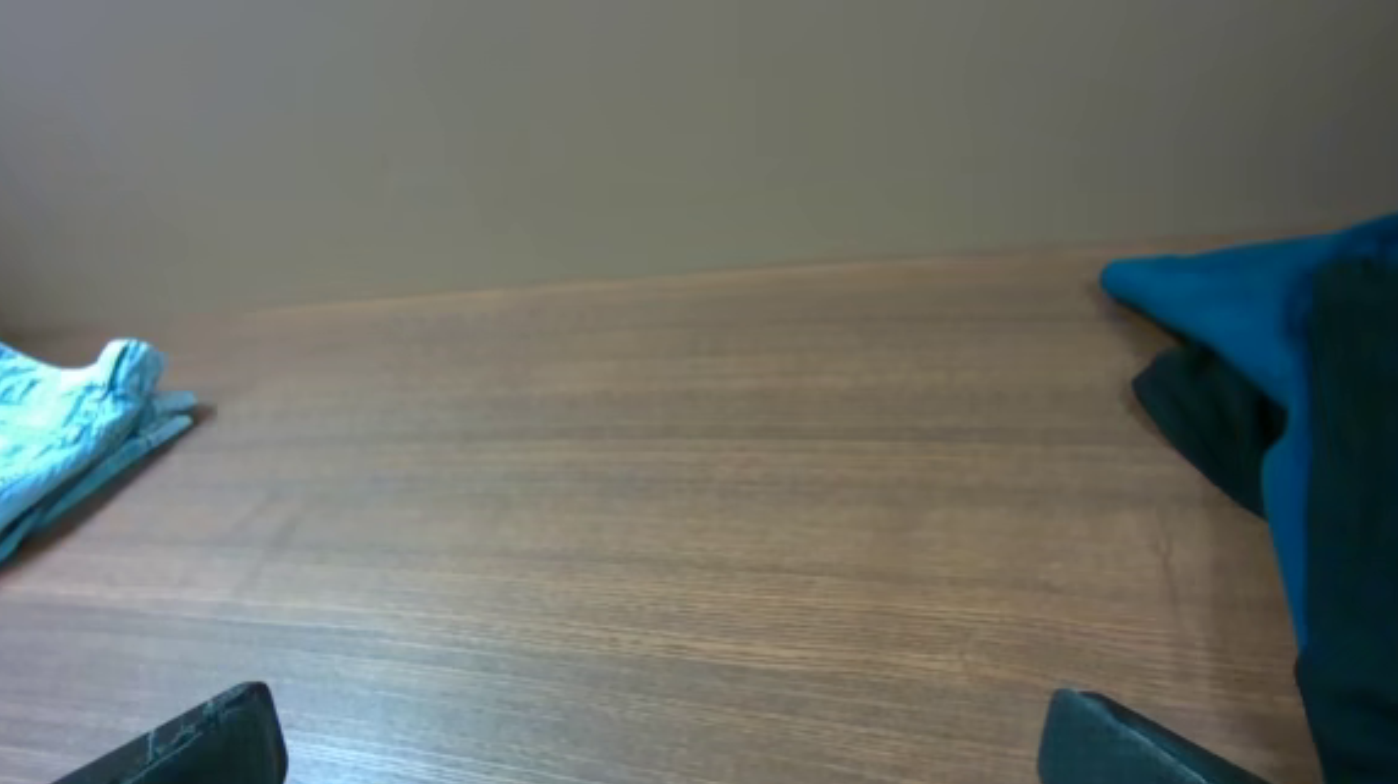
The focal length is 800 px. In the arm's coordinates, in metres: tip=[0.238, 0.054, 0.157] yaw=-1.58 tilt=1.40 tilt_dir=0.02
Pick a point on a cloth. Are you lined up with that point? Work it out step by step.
Cloth: pixel (1228, 296)
Spot straight below the gripper: below the picture
Offset right in the picture ~ 0.266 m
Offset up in the picture ~ 0.329 m
Picture right, in the arm's axes = (cos(yaw), sin(yaw)) = (cos(-1.58), sin(-1.58)) = (-0.009, -1.000)
Picture up, in the arm's axes = (-sin(yaw), cos(yaw)) = (1.000, -0.009)
Move = offset right * picture right + offset up * picture up = 0.266 * (-0.009, -1.000) + 0.329 * (1.000, -0.009) = (0.327, -0.269) m
New position = tip + move = (0.238, 0.054) + (0.327, -0.269) = (0.565, -0.215) m
Length of the move = sqrt(0.327**2 + (-0.269)**2) = 0.423 m
Lined up (within 0.02 m)? 0.423 >= 0.02, so no
